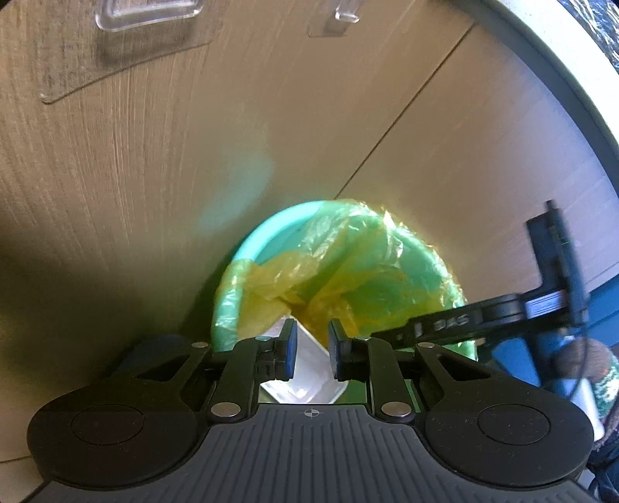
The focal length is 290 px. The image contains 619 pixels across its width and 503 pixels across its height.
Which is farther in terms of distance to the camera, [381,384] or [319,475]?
[381,384]

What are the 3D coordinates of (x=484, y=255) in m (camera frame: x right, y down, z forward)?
(0.257, -0.003, 0.374)

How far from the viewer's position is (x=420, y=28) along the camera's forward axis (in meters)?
0.19

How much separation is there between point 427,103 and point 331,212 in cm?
17.4

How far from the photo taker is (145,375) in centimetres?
7.0

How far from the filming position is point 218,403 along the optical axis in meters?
0.06

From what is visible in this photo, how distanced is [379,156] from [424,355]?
317 millimetres

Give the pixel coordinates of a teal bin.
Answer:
[247,247]

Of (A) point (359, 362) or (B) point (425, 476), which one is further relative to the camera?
(A) point (359, 362)

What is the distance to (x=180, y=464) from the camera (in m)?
0.04

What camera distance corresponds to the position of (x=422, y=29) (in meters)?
0.19

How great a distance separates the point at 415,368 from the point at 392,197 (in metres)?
0.33

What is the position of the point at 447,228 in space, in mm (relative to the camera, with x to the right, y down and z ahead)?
(194, -41, 380)

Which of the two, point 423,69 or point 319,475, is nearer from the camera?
point 319,475

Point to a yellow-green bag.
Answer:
(348,271)

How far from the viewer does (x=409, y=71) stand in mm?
245

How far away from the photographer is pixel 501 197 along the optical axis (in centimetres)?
30.3

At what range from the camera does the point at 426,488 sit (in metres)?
0.04

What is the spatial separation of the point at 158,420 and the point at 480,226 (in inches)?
16.02
